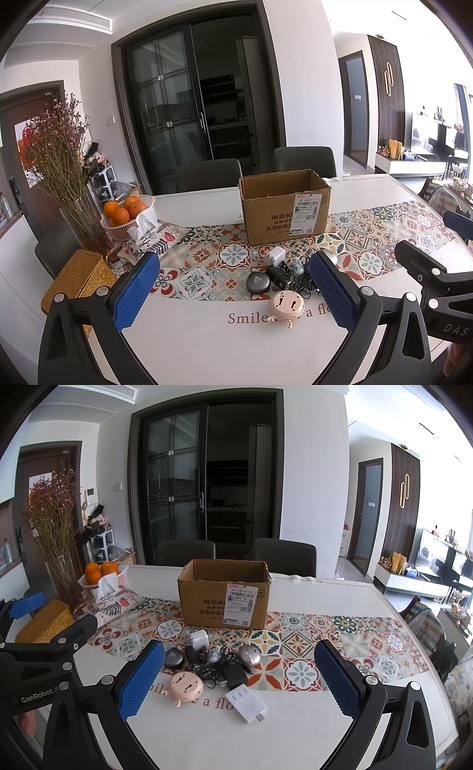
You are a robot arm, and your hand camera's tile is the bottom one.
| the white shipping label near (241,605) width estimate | 2.9 inches |
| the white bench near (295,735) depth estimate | 9.8 inches |
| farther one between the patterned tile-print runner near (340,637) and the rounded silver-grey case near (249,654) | the patterned tile-print runner |
